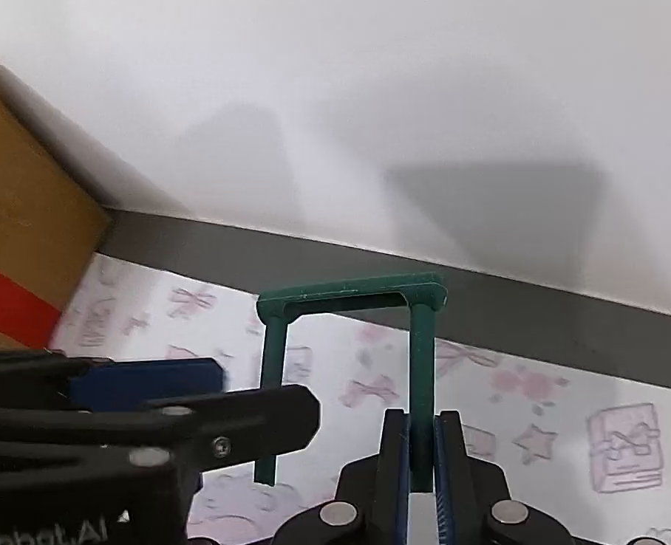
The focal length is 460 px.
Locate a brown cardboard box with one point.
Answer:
[21,210]

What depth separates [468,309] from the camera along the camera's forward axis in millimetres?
228

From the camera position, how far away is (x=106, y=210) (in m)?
0.40

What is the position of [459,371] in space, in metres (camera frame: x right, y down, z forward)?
(0.060, 0.048, 0.211)

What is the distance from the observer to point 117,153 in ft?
1.00

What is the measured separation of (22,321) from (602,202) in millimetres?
413

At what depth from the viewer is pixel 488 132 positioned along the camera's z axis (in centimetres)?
16.7

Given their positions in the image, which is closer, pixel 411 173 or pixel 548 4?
pixel 548 4

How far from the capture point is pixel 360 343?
0.777 ft

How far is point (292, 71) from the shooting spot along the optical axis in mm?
178

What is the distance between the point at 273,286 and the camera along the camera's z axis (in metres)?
0.28

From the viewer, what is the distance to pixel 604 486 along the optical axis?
0.516 feet

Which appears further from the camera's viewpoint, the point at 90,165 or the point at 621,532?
the point at 90,165

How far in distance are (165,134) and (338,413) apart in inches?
7.51

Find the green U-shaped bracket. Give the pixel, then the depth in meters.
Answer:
(422, 358), 0.124 meters

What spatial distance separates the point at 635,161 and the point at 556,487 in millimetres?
143

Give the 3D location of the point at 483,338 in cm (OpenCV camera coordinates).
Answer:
(7.3, 3.3, 21.6)

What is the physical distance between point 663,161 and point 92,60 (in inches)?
11.15

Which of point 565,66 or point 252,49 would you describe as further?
point 252,49
